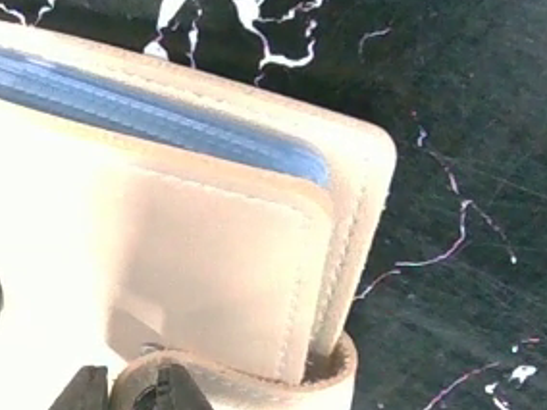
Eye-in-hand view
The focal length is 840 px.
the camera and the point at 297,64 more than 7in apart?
No
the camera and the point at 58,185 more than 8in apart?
No
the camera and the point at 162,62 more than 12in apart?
No
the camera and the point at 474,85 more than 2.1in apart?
Yes
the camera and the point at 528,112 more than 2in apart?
Yes
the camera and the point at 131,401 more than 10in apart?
No
